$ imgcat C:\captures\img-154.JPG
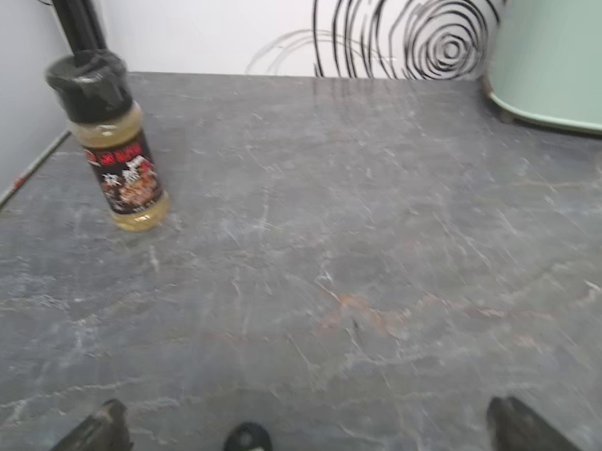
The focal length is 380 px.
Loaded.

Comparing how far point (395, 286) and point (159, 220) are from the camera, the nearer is point (395, 286).
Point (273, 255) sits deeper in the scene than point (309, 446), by 7.4 centimeters.
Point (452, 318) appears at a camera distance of 22.1 centimeters.
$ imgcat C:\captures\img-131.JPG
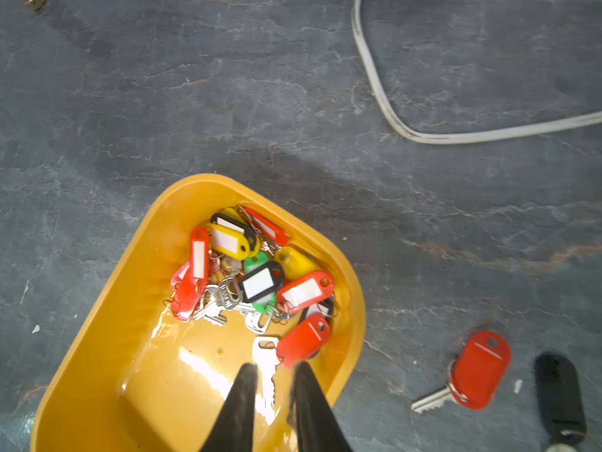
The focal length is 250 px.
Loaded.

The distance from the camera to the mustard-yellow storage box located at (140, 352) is 22.2 centimeters.
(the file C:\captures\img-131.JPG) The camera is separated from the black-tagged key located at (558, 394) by 17.9 centimeters.
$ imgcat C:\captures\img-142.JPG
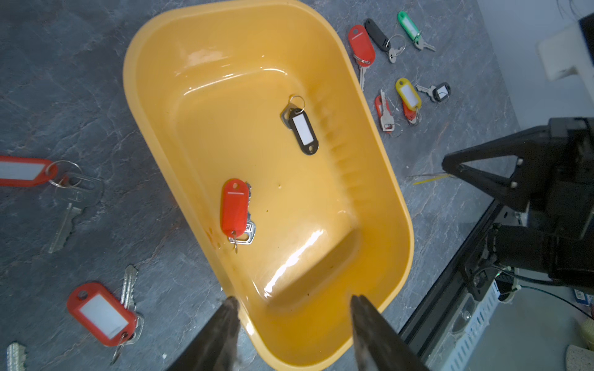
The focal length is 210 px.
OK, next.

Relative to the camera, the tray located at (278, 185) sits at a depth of 21.0 centimeters.
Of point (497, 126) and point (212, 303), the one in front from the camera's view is point (212, 303).
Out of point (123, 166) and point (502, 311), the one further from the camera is point (502, 311).
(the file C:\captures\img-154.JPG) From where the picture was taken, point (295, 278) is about 24.3 centimeters away.
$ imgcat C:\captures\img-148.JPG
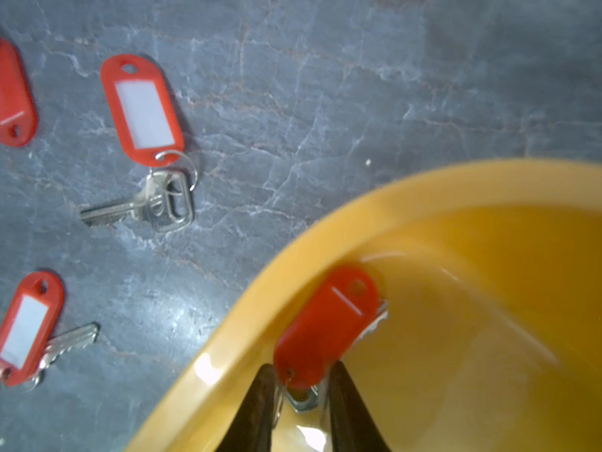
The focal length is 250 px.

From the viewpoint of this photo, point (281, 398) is 9.6 centimeters away.
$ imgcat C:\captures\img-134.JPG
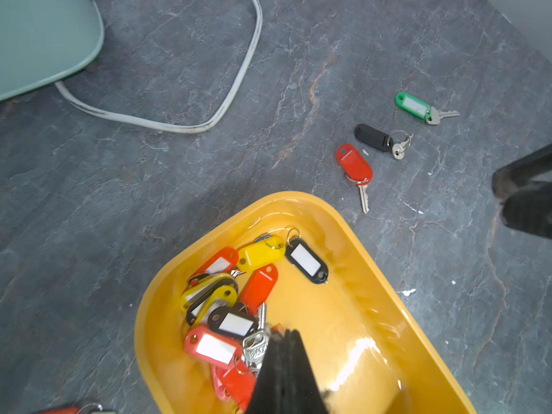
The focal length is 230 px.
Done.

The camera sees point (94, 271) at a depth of 21.1 centimeters.
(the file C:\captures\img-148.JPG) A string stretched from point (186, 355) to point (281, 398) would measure 4.5 centimeters.
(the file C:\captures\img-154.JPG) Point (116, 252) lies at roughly 26.0 centimeters from the camera.
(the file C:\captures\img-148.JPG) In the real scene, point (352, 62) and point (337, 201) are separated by 5.3 centimeters, point to point.
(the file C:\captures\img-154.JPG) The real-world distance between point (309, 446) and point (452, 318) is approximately 10.2 centimeters.
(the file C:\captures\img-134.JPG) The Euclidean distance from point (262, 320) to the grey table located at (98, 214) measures 17.8 centimeters.
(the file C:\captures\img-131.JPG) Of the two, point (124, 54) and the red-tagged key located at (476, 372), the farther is point (124, 54).
